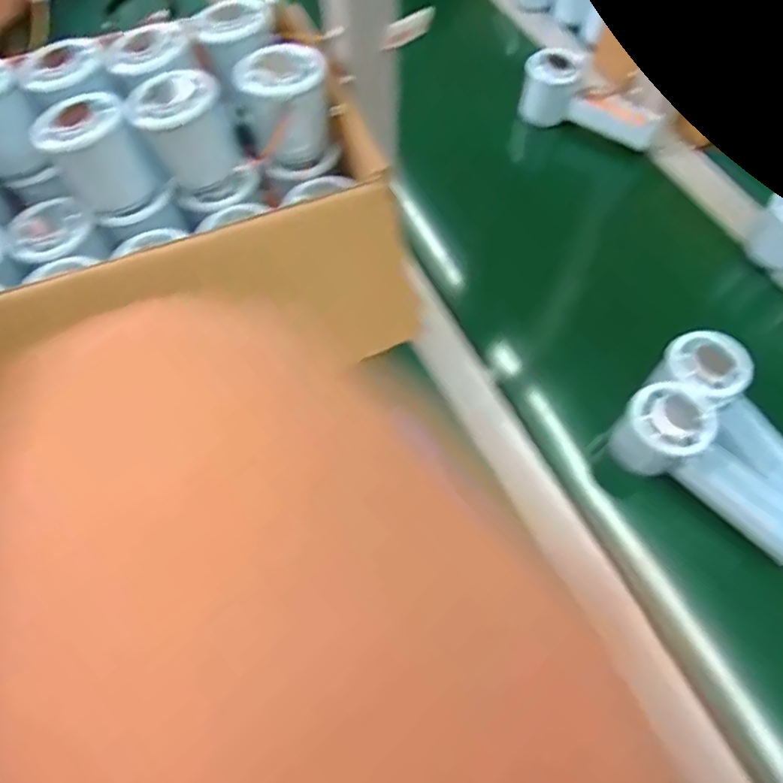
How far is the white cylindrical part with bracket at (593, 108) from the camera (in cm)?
61.6
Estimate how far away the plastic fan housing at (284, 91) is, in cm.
40.3
